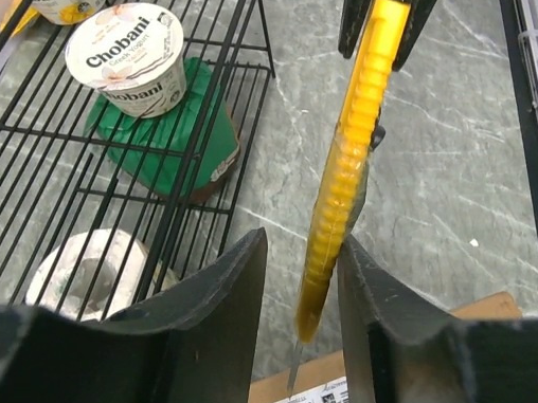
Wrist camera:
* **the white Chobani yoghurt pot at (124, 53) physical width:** 3.5 inches
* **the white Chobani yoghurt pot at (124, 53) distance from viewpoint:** 13.2 inches
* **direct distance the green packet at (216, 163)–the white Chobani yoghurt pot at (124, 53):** 5.6 inches
